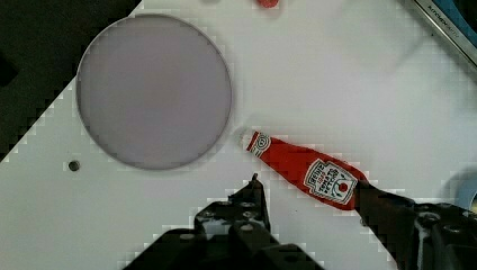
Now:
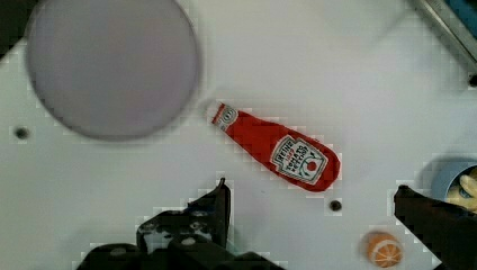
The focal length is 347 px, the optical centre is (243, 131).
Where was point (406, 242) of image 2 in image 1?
hidden
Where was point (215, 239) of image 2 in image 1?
on the gripper
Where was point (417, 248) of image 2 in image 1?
hidden
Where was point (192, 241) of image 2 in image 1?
on the gripper
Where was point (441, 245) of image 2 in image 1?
on the gripper
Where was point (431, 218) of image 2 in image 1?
on the gripper
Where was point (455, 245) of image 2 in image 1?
on the gripper
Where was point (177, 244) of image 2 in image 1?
on the gripper
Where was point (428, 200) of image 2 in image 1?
on the gripper
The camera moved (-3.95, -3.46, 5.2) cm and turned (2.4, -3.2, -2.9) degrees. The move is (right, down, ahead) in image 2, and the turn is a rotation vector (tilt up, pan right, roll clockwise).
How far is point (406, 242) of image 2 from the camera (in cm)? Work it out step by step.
Match in image 1: hidden, so can't triangulate
Estimated depth ≈ 49.3 cm
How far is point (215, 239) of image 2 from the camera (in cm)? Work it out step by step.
Match in image 1: it moves with the camera, so can't triangulate
Estimated depth ≈ 11.2 cm
